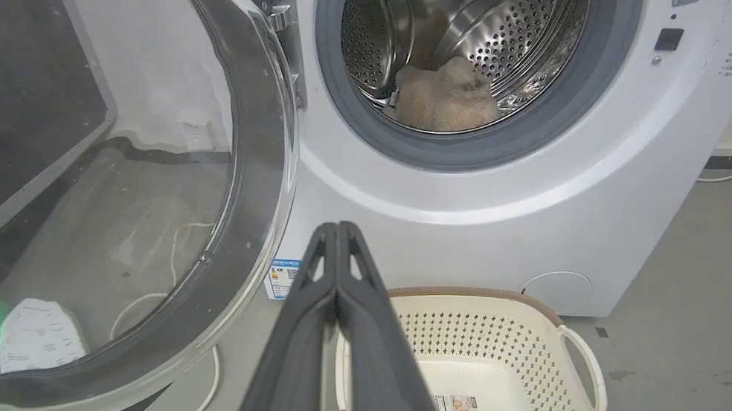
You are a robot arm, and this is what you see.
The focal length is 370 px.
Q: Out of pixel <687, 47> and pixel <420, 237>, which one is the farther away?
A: pixel <420, 237>
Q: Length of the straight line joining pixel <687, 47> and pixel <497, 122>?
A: ~223 millimeters
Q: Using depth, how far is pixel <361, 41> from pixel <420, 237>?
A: ~447 millimeters
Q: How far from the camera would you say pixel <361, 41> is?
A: ~759 millimeters
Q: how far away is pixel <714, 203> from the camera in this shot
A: ~940 millimeters
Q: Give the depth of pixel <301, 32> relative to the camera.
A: ~411 millimeters
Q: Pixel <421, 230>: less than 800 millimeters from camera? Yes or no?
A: yes
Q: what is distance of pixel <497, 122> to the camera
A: ~551 millimeters
